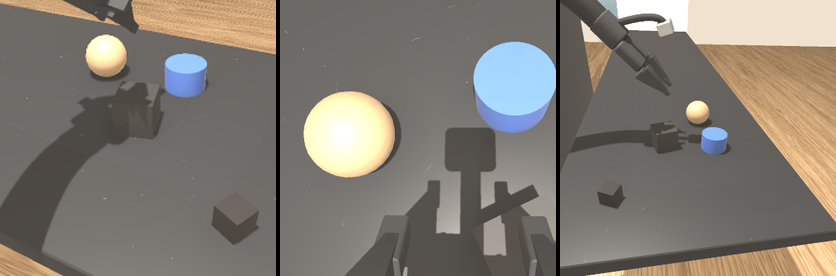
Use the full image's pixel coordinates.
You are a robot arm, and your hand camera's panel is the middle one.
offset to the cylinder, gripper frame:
right 37 mm, then up 11 mm, then forward 140 mm
